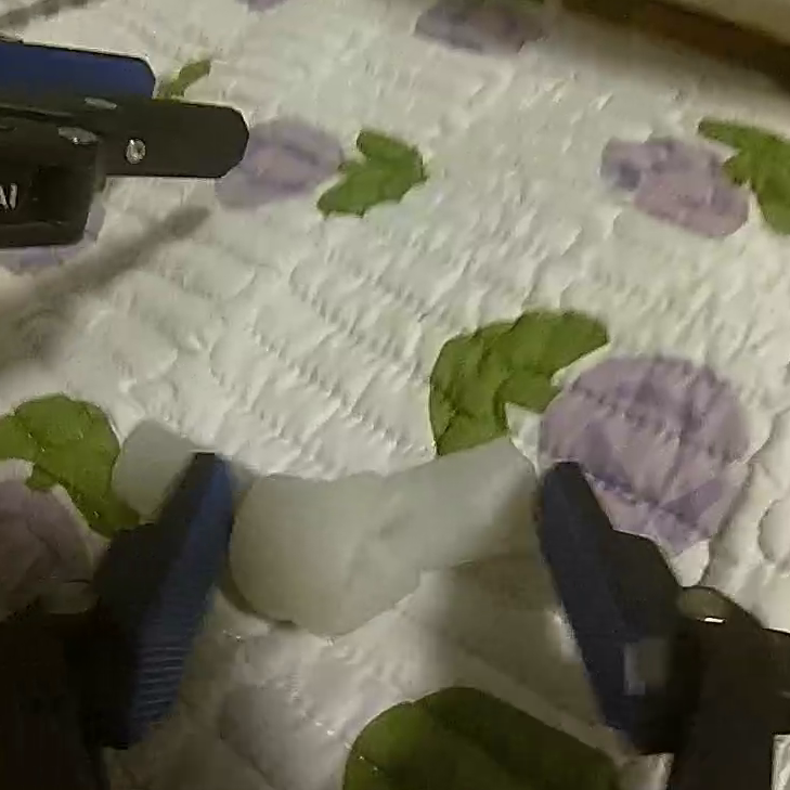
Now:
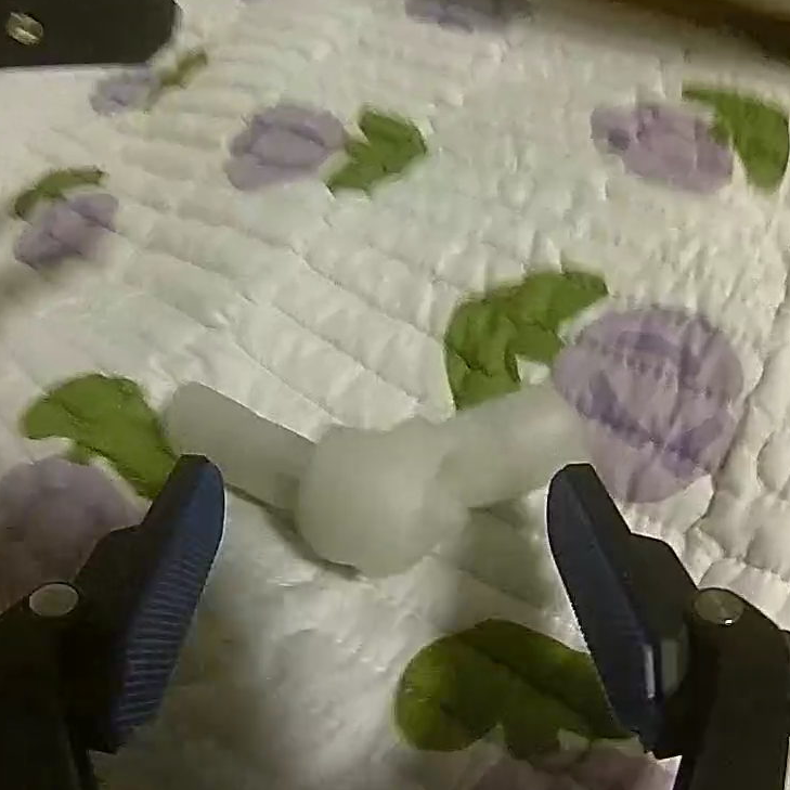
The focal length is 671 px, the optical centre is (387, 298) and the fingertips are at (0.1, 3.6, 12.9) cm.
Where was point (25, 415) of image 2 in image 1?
out of view
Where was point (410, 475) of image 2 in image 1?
[376, 529]
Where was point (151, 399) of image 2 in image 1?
[116, 426]
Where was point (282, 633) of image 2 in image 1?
[229, 686]
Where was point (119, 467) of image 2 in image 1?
[76, 497]
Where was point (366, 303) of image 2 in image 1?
[349, 336]
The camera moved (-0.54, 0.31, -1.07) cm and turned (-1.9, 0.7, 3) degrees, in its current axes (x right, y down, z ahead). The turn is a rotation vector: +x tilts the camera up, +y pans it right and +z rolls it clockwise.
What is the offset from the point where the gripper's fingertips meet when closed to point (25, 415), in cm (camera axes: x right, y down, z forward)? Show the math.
In image 1: out of view, so can't triangulate
Depth ≈ 15.6 cm
Right of the camera ≈ -9.5 cm
Down from the camera ≈ 3.1 cm
Offset = (right, down, depth) - fingertips = (-9.5, 3.1, 15.6) - (0.1, 3.6, 12.9) = (-9.6, -0.5, 2.7) cm
Between the fingers? no
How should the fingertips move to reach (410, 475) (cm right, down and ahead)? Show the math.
In image 1: (376, 529)
Lens distortion: too large to triangulate
Depth ≈ 11.9 cm
Right of the camera = (x - centre x) · depth / focal length = (410 - 387) · 11.9 / 671 = 0.4 cm
Down from the camera = (y - centre y) · depth / focal length = (475 - 298) · 11.9 / 671 = 3.1 cm
Offset = (right, down, depth) - fingertips = (0.4, 3.1, 11.9) - (0.1, 3.6, 12.9) = (0.3, -0.5, -1.0) cm
Between the fingers? yes
